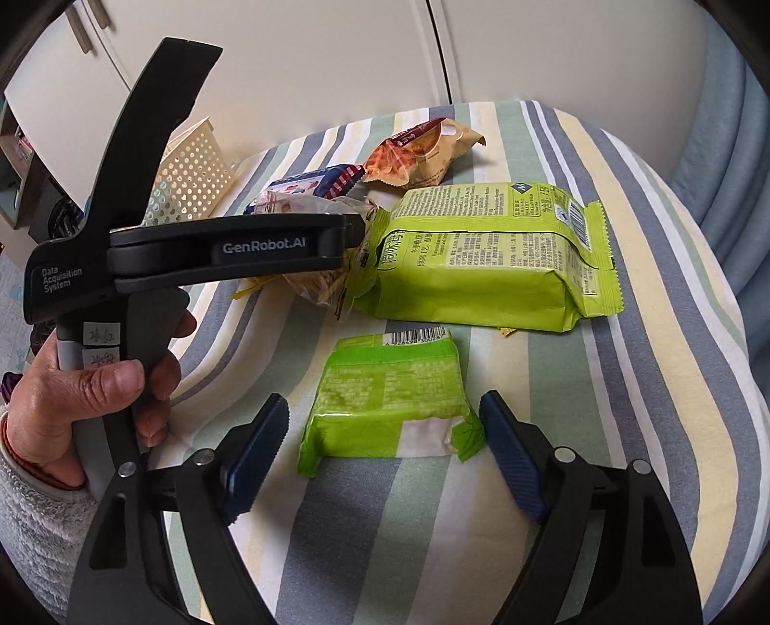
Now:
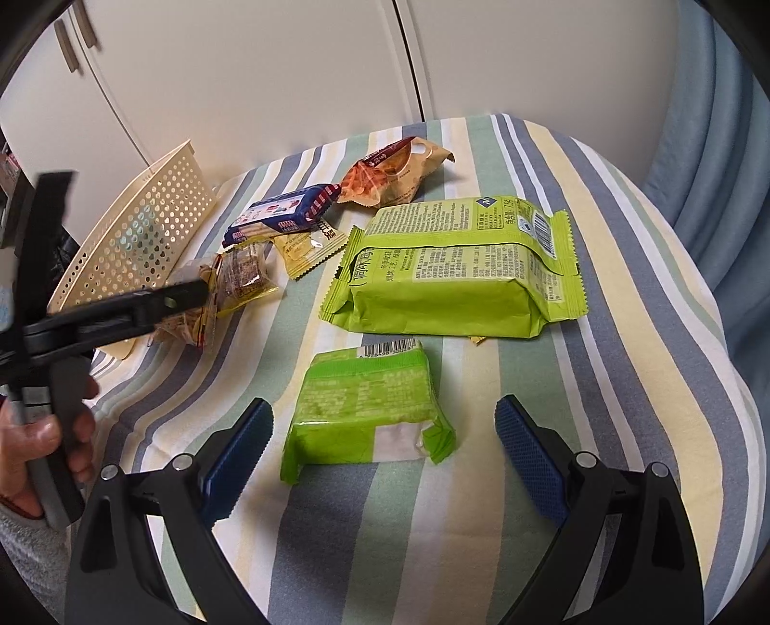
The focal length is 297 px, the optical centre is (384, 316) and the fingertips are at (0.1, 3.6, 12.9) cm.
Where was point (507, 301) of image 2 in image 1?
[543, 293]
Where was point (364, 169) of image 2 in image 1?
[392, 148]
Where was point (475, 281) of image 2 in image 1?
[512, 271]
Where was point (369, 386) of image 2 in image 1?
[397, 377]
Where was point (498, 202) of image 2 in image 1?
[533, 189]
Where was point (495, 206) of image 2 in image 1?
[531, 193]
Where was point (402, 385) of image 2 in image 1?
[432, 377]
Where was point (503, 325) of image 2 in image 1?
[536, 318]
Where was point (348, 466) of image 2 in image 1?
[370, 460]
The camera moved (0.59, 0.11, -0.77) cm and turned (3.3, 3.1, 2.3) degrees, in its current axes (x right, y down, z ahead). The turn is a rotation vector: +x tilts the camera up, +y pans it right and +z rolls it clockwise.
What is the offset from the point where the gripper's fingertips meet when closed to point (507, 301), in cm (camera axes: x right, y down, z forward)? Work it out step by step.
In image 1: (543, 293)
Lens distortion: too large to triangulate
Estimated depth: about 13.2 cm
Right of the camera: about 5.8 cm
Down from the camera: about -0.7 cm
From the fingertips = (right, down, depth) - fingertips = (5.8, -0.7, 13.2) - (0.1, 3.6, 12.9) = (5.7, -4.3, 0.3) cm
Between the fingers? no
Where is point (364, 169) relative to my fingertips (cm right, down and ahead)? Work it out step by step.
In image 1: (392, 148)
Lens distortion: too large to triangulate
Estimated depth: about 22.5 cm
Right of the camera: about -1.6 cm
Down from the camera: about -12.2 cm
From the fingertips = (right, down, depth) - fingertips = (-1.6, -12.2, 22.5) - (0.1, 3.6, 12.9) = (-1.7, -15.8, 9.6) cm
Between the fingers? no
